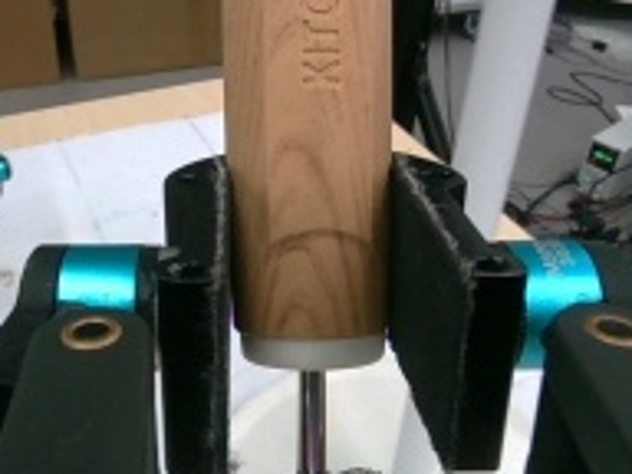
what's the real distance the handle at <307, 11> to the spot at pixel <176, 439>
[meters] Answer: around 0.055 meters
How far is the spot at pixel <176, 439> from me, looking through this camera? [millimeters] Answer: around 81 millimeters
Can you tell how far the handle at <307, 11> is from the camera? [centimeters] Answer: around 9.2 centimeters
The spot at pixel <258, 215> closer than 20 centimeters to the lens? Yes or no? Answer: yes
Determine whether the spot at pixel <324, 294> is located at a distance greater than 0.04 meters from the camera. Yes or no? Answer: yes
